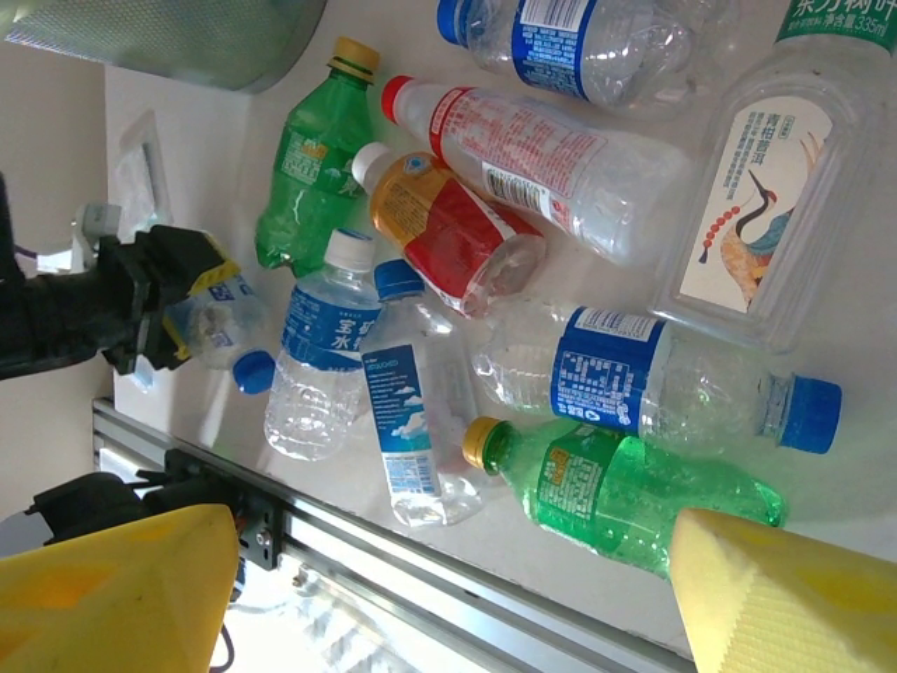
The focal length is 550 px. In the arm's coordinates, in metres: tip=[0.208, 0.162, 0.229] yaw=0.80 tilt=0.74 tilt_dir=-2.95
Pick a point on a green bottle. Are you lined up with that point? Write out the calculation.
Green bottle: pixel (316, 192)
Going straight down, the gripper lands at: (692, 397)
Error right in the picture ≈ -0.239 m
Error up in the picture ≈ 0.110 m
Picture right, in the arm's axes = (cos(yaw), sin(yaw)) = (cos(0.80), sin(0.80)) = (0.697, 0.717)
Picture up, in the arm's axes = (-sin(yaw), cos(yaw)) = (-0.717, 0.697)
Move = error right × picture right + error up × picture up = -0.239 × (0.697, 0.717) + 0.110 × (-0.717, 0.697) = (-0.245, -0.095) m
Target = tip + move = (0.208, 0.162) + (-0.245, -0.095) = (-0.037, 0.067) m
Distance to move = √((-0.245)² + (-0.095)²) = 0.263 m
Lined up (within 0.02 m)? 0.263 ≥ 0.02, so no
